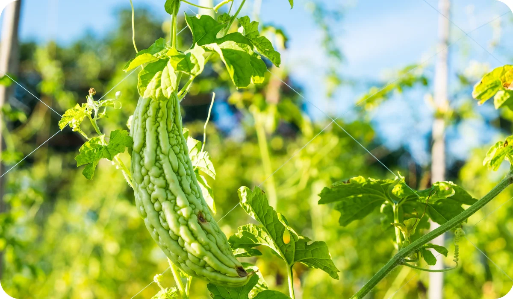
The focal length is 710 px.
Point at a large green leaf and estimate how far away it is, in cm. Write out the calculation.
Position in the image: (403, 196)
Endpoints: (320, 194), (475, 199)
Size in the image = sqrt((475 - 320)^2 + (199 - 194)^2) = 155 px
Physical size ≈ 17.9 cm
Depth = focal length * physical size / size in the image = 710 * 17.9 / 155 = 82.0 cm
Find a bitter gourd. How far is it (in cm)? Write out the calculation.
Position in the image: (176, 196)
Endpoints: (138, 102), (215, 283)
Size in the image = sqrt((215 - 138)^2 + (283 - 102)^2) = 197 px
Physical size ≈ 17.9 cm
Depth = focal length * physical size / size in the image = 710 * 17.9 / 197 = 64.5 cm
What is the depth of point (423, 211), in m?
0.830
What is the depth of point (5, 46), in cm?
112.5
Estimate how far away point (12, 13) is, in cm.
113.8
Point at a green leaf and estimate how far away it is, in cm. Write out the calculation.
Position in the image: (277, 235)
Endpoints: (238, 194), (338, 276)
Size in the image = sqrt((338 - 238)^2 + (276 - 194)^2) = 129 px
Physical size ≈ 13.5 cm
Depth = focal length * physical size / size in the image = 710 * 13.5 / 129 = 74.3 cm
